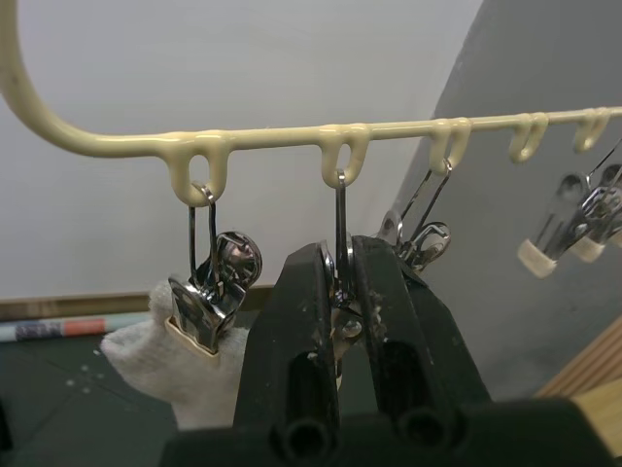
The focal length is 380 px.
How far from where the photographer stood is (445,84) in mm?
926

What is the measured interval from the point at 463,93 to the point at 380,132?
885 mm

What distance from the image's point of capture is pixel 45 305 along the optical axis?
36.24 inches

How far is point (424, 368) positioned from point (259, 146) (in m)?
0.077

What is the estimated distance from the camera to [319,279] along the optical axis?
8.5 centimetres

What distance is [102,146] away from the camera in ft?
0.342

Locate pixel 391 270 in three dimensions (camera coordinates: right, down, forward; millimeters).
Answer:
(17, 8, 81)

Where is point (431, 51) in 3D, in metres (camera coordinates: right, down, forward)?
(0.266, -0.406, 0.850)

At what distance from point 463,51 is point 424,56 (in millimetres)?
111

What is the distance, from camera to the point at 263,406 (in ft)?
0.208

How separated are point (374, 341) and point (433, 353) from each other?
0.41 inches

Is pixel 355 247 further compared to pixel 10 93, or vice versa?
pixel 355 247

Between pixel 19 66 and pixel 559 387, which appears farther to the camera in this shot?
pixel 559 387

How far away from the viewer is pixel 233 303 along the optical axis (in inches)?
5.22

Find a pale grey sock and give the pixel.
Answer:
(180,374)

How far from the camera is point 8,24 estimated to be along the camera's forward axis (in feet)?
0.285

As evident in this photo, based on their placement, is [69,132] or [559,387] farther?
[559,387]

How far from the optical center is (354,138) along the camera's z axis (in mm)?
119
